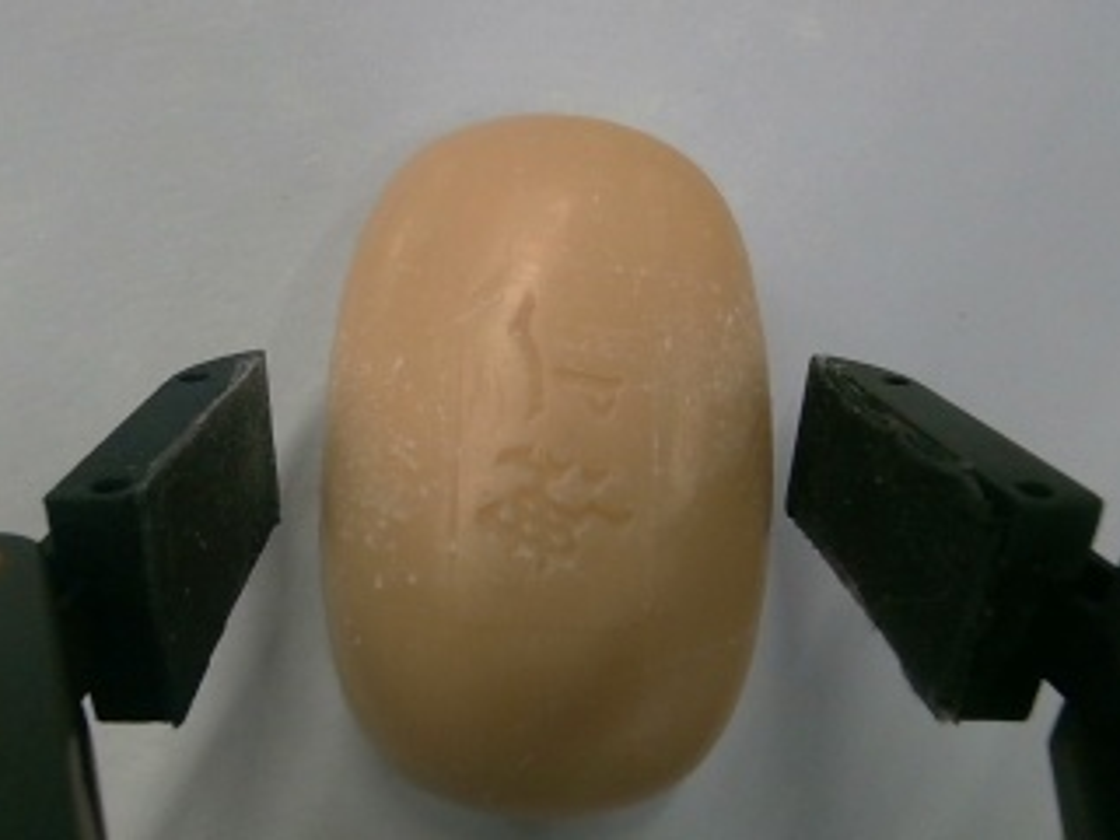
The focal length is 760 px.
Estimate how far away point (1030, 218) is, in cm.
12.4
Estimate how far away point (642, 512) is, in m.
0.088
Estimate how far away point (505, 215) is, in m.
0.096
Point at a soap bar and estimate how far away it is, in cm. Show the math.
Pixel: (547, 463)
Opposite edges: (327, 465), (771, 465)
Span in pixels = 771 - 327 = 444 px
Actual span ≈ 5.1 cm
Distance = focal length * actual span / span in pixels = 760 * 5.1 / 444 = 8.7 cm
